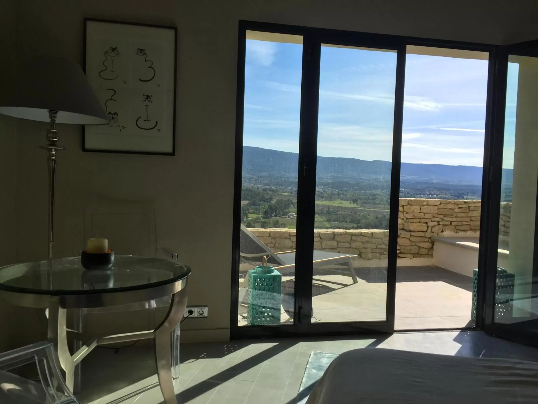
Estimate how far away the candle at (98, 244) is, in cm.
186.0
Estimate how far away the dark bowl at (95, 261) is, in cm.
184.7
